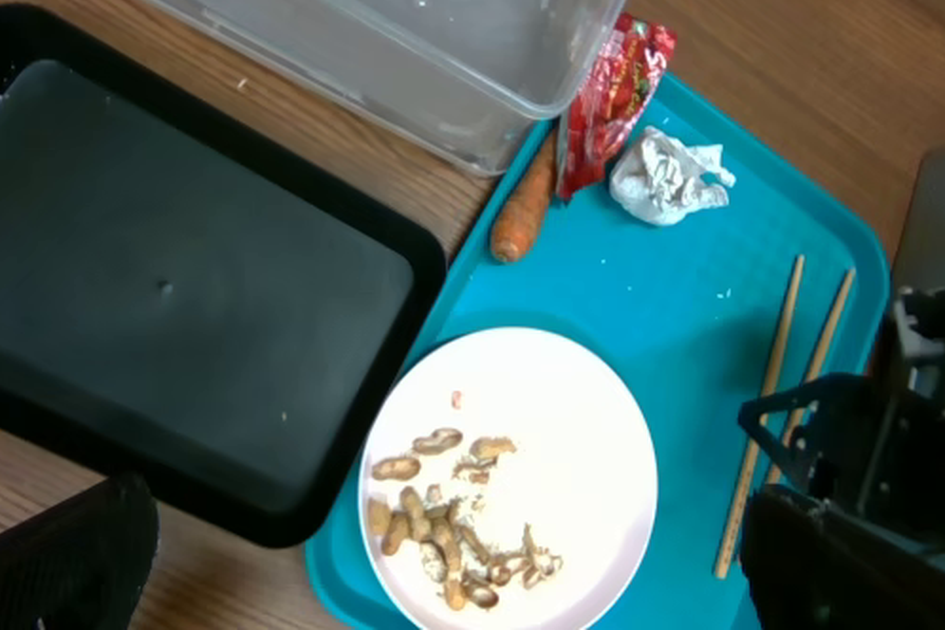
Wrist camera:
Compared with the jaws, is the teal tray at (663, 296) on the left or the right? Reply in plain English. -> For alignment with the teal tray at (663, 296), the direction of travel is right.
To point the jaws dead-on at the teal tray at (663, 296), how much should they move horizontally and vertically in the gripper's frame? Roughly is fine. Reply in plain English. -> To line the gripper up with the teal tray at (663, 296) in its own frame, it should move 15 cm right and 12 cm down.
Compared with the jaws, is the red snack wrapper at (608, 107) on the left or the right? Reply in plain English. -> For alignment with the red snack wrapper at (608, 107), the direction of travel is right.
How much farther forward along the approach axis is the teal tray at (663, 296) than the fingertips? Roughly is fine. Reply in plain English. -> In the gripper's forward direction, the gap from the tips to the teal tray at (663, 296) measures 31 cm.
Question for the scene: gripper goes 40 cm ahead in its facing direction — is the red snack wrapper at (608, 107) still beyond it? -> nope
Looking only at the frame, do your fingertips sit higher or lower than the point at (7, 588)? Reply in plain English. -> In the frame, the fingertips appear higher than the point at (7, 588).
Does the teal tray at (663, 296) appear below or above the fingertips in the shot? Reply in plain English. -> In the shot, the teal tray at (663, 296) is above the fingertips.
